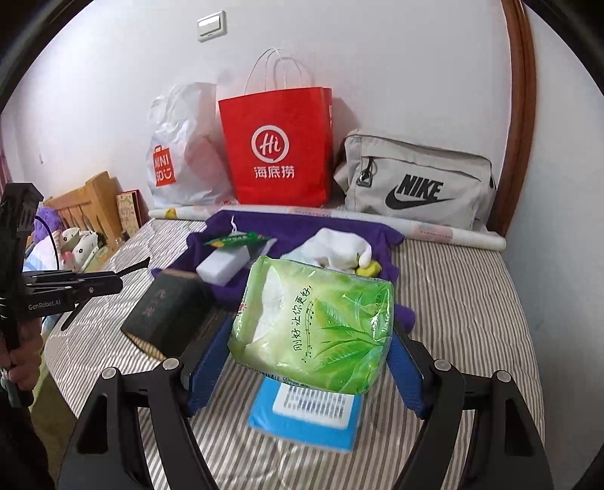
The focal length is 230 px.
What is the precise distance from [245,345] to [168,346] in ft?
0.67

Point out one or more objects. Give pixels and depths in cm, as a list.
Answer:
- blue box (305,418): 15.5 cm
- green tissue pack (317,323): 9.5 cm

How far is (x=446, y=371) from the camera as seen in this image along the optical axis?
6.5cm

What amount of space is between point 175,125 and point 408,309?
58.3 centimetres

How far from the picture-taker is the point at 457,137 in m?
0.44

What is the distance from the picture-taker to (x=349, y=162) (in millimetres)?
454

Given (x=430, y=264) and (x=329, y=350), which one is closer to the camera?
(x=329, y=350)

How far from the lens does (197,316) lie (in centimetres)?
28.5

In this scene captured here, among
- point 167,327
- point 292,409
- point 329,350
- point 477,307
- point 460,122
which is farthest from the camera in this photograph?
point 460,122

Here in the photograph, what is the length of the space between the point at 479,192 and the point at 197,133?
62.6 centimetres

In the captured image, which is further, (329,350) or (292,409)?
(292,409)

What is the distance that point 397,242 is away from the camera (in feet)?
1.25

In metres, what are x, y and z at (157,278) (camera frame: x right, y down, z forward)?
(-0.216, 0.032, 0.287)

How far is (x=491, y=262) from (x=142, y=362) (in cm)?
63.5

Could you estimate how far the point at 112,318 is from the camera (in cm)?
30.1

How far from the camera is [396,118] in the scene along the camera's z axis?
455 mm

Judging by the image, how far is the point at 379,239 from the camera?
1.234 feet

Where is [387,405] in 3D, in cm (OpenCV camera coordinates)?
(8.7, 16.2, 20.6)
